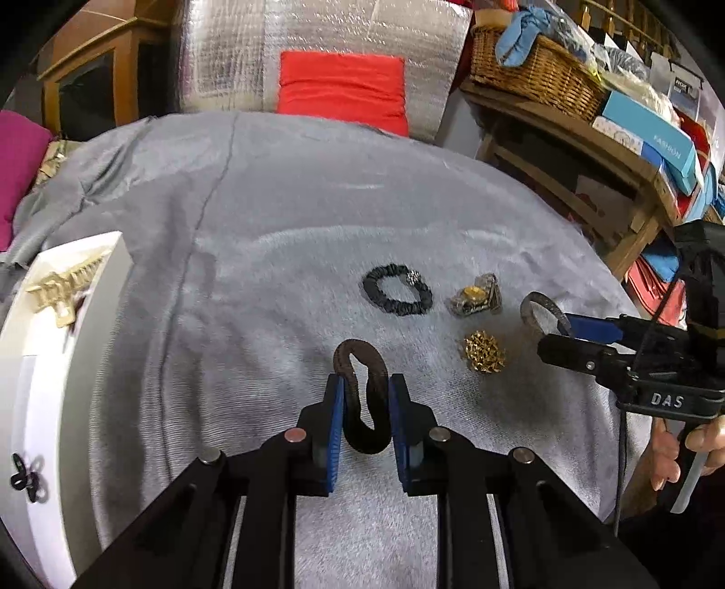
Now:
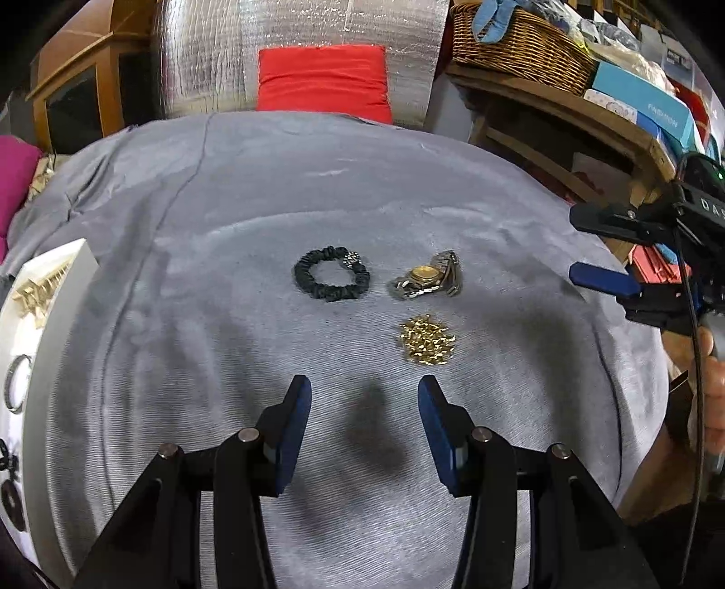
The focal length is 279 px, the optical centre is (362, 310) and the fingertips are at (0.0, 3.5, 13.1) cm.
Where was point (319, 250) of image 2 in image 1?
[383, 267]
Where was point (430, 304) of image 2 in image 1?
[481, 321]
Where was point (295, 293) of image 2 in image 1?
[366, 306]
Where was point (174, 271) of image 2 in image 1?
[224, 275]
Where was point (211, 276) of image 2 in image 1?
[269, 284]
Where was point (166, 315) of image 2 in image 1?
[226, 322]
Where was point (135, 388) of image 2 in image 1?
[205, 400]
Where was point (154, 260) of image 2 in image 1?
[198, 262]
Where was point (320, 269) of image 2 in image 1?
[385, 285]
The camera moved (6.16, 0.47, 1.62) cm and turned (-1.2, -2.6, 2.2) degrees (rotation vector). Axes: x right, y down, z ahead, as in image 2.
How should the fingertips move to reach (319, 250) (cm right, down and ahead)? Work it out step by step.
Same point in image 1: (383, 267)
Lens distortion: small
With the camera's turn undone = (383, 267) rotated by (1.2, 2.6, -2.2) degrees = (394, 260)
Shift in x = 394 - 319 = 75 px
Pixels from centre = 394 - 362 = 32 px
Depth = (focal length · move right - pixels from centre · move ahead) / shift = (279 · 6.16 - 32 · 1.62) / 75 = (1718.64 - 51.84) / 75 = 1666.8 / 75 = 22.2 cm
Right of the camera = (x - centre x) · depth / focal length = (319 - 362) · 22.2 / 279 = -3.4 cm
Down from the camera = (y - centre y) · depth / focal length = (250 - 310) · 22.2 / 279 = -4.8 cm
Offset = (right, down, depth) - fingertips = (-3.4, -4.8, 22.2) - (0.0, 3.5, 13.1) = (-3.4, -8.3, 9.1) cm
Between the fingers? no
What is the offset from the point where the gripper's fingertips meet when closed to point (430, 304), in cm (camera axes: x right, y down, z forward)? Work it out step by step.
Same point in image 1: (481, 321)
Lens distortion: too large to triangulate
Estimated depth ≈ 20.4 cm
Right of the camera = (x - centre x) · depth / focal length = (430 - 362) · 20.4 / 279 = 5.0 cm
Down from the camera = (y - centre y) · depth / focal length = (304 - 310) · 20.4 / 279 = -0.4 cm
Offset = (right, down, depth) - fingertips = (5.0, -0.4, 20.4) - (0.0, 3.5, 13.1) = (5.0, -3.9, 7.3) cm
Between the fingers? no
